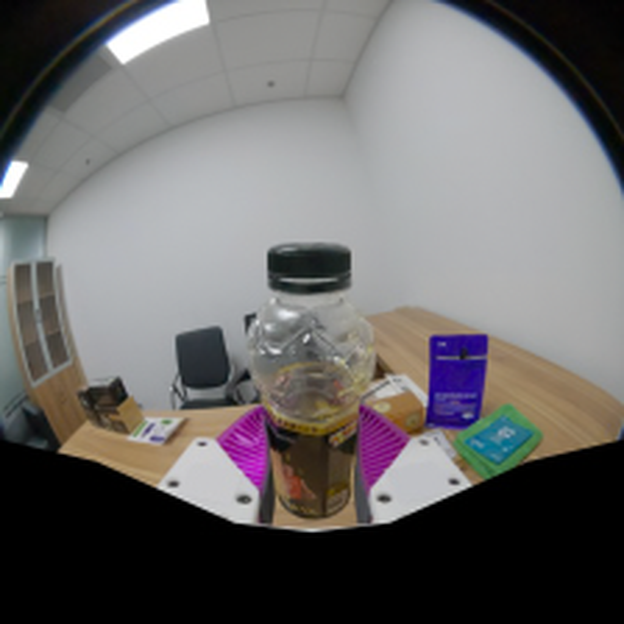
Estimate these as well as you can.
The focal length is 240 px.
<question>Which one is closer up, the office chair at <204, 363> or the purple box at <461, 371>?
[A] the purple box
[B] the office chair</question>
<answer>[A] the purple box</answer>
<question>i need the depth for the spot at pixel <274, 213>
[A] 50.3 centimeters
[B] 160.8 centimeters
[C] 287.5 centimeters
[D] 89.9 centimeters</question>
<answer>[B] 160.8 centimeters</answer>
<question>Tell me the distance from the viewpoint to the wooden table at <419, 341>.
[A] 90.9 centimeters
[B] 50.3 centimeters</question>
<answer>[A] 90.9 centimeters</answer>
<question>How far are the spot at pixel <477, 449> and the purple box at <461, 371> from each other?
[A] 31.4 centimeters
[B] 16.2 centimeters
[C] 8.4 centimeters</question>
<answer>[B] 16.2 centimeters</answer>
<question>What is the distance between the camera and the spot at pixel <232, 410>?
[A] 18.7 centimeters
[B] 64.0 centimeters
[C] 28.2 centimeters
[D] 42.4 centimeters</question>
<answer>[B] 64.0 centimeters</answer>
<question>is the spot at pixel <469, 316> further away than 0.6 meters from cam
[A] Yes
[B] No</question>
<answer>[A] Yes</answer>
